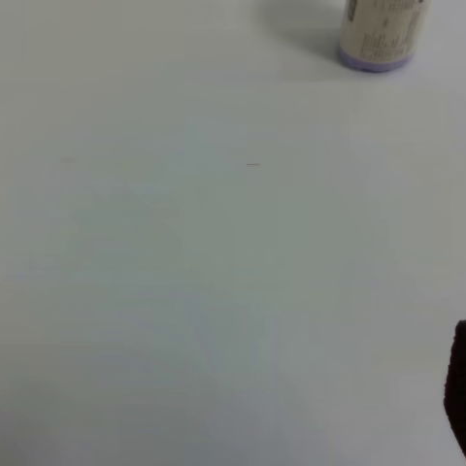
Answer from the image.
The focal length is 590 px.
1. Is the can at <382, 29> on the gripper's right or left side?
right
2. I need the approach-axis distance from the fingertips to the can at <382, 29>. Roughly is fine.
37 cm
